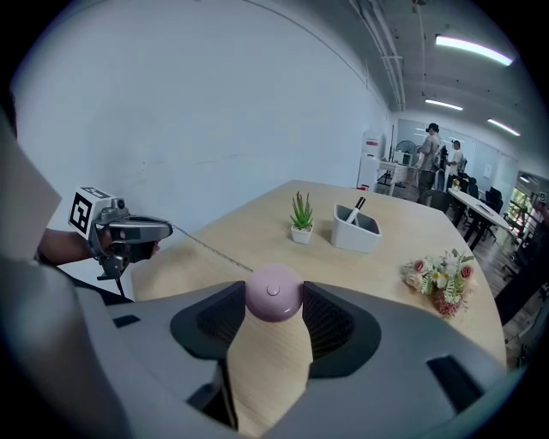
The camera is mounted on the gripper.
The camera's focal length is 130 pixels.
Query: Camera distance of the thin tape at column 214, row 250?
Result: 13.6 inches
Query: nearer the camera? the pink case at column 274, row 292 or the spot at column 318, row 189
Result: the pink case at column 274, row 292
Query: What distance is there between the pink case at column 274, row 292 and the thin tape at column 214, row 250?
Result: 11.7 inches
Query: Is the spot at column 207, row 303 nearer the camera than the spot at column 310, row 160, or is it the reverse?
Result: the spot at column 207, row 303
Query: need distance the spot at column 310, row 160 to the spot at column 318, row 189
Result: 19.5 inches
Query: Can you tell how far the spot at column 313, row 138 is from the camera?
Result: 39.4 inches
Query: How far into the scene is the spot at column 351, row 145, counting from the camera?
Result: 60.6 inches
